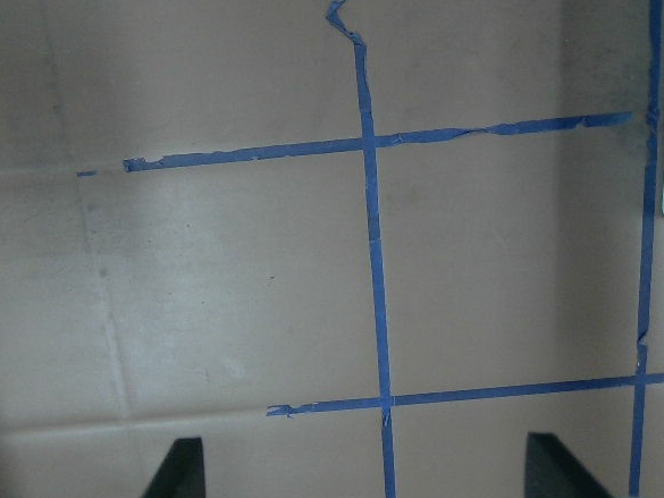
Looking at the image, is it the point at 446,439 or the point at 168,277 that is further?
the point at 446,439

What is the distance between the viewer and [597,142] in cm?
44.0

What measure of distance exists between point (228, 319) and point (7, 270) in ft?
0.656

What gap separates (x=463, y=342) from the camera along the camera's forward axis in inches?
18.83

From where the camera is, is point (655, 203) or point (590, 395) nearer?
point (655, 203)

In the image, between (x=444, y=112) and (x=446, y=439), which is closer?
(x=444, y=112)

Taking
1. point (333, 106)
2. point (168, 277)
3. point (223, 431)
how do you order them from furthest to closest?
point (223, 431)
point (168, 277)
point (333, 106)

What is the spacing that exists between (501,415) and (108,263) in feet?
1.267

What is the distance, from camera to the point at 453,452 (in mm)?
503

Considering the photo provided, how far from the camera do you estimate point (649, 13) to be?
1.371ft

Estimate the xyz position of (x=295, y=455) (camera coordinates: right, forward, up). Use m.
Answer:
(-0.035, 0.503, -0.199)

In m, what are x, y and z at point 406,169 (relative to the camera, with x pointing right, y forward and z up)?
(0.063, 0.444, 0.067)

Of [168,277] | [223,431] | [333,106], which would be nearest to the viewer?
[333,106]

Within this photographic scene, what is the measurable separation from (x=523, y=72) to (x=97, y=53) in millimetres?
345

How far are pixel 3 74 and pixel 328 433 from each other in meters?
0.421

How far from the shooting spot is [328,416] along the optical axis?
0.494 metres

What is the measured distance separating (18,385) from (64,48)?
0.307 meters

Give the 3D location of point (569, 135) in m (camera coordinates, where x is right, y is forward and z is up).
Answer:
(0.197, 0.439, 0.095)

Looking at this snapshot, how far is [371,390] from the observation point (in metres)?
0.488

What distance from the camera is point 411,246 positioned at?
45.8 centimetres

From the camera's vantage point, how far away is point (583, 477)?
0.120 meters

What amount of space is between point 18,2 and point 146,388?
343 millimetres

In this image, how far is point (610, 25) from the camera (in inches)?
16.53
